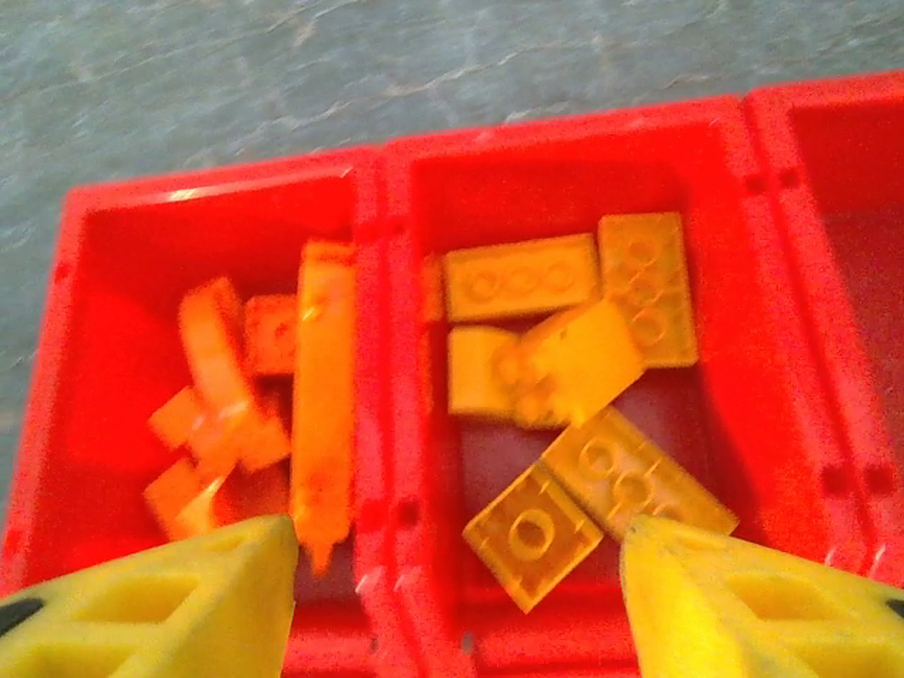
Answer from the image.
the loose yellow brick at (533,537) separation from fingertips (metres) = 0.09
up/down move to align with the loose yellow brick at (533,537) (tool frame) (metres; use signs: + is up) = -0.07
